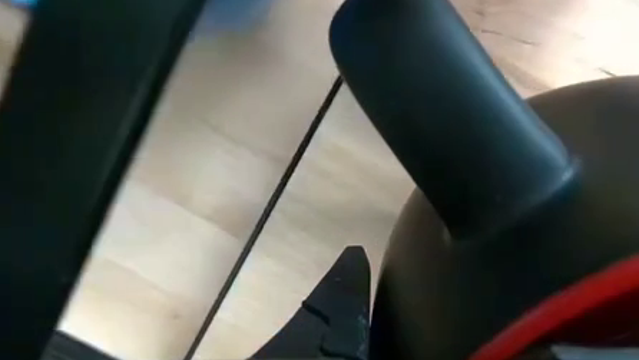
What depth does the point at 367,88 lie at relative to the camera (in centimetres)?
7.2

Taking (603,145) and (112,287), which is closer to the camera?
(603,145)

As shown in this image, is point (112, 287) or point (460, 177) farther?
point (112, 287)

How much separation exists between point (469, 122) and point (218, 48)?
16.6cm

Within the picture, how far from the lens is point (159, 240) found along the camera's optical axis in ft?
0.772

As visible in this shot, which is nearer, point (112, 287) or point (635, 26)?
point (635, 26)

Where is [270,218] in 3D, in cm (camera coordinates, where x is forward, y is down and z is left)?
(22.7, 1.9, 2.4)

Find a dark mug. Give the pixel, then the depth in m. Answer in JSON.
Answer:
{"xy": [591, 289], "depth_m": 0.052}

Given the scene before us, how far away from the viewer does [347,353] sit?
6.0cm

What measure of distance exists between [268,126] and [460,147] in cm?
15.6

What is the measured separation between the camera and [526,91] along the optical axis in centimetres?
20.2

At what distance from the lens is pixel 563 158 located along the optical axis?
69 millimetres

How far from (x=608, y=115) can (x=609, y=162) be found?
1.3cm

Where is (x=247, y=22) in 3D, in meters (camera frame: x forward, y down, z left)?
(0.208, -0.069, 0.032)

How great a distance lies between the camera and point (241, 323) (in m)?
0.238

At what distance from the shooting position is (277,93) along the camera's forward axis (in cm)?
21.3

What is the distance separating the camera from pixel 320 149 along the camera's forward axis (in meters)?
0.217

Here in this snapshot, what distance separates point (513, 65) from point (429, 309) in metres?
0.161
